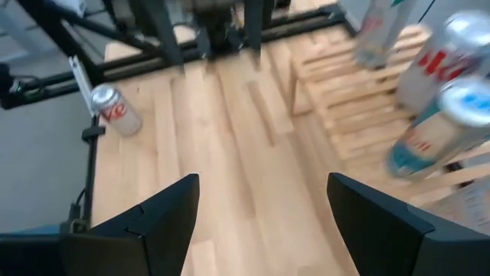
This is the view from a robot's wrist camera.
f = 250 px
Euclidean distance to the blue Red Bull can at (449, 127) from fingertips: 20.9 centimetres
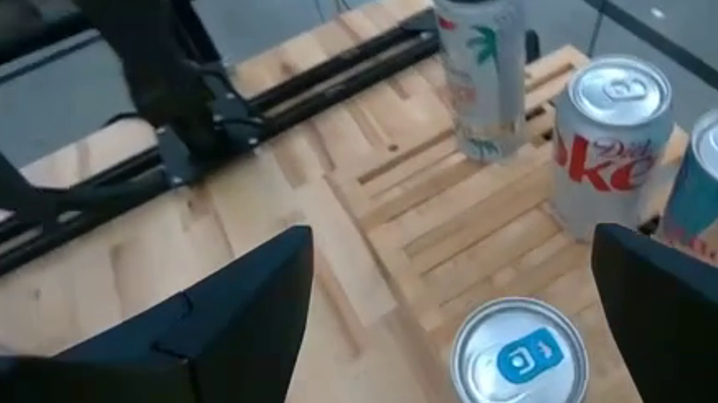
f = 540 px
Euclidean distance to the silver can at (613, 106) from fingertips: 21.3 centimetres
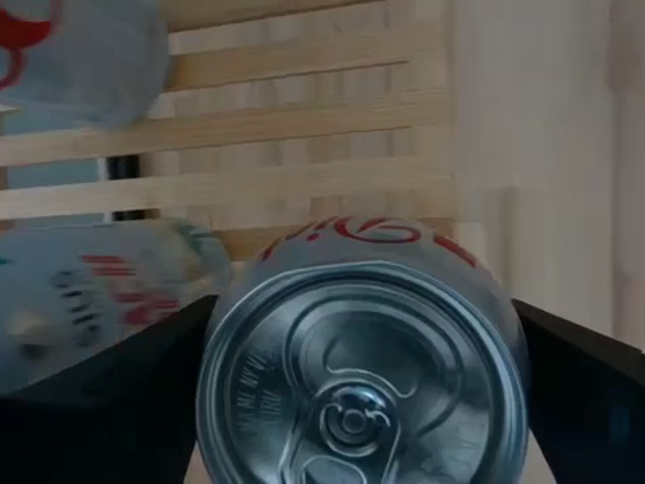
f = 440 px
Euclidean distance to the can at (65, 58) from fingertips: 12.8 centimetres
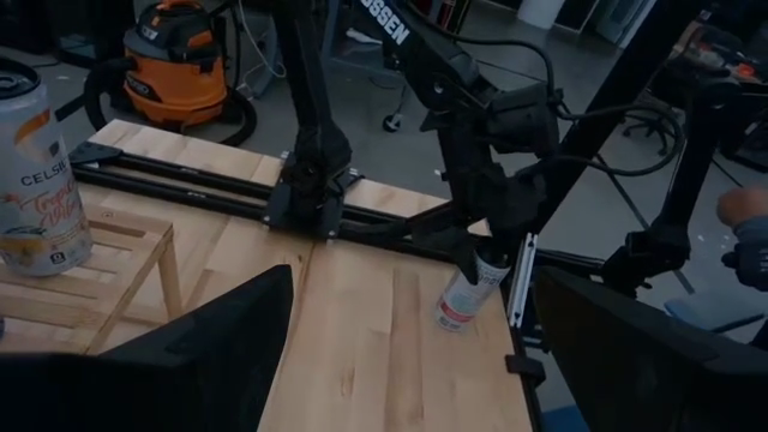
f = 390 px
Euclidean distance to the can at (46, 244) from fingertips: 31.8 centimetres
